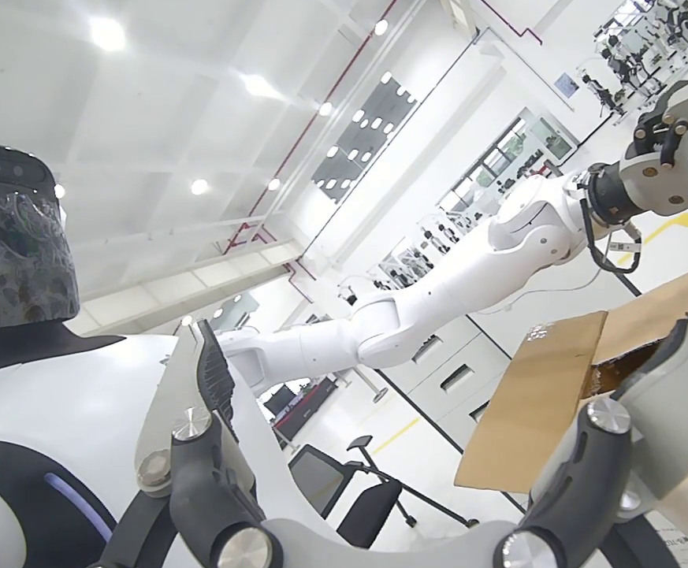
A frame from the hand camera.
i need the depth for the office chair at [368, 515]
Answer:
138 centimeters
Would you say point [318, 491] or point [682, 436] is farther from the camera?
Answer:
point [318, 491]
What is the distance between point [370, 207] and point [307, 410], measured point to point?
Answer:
282 centimeters
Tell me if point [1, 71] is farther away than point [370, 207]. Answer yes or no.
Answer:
no
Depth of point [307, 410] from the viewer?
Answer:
474 centimeters
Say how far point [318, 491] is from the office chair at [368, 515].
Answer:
30 centimeters
